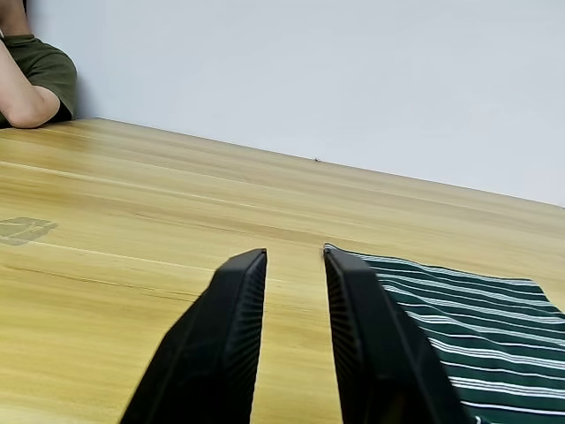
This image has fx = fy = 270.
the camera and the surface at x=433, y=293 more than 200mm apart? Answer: yes
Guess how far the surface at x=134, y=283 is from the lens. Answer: ~233mm
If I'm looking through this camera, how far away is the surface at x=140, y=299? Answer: ~220mm
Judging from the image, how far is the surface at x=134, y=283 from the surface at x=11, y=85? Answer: ~610mm
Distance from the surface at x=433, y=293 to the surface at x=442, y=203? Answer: ~423mm
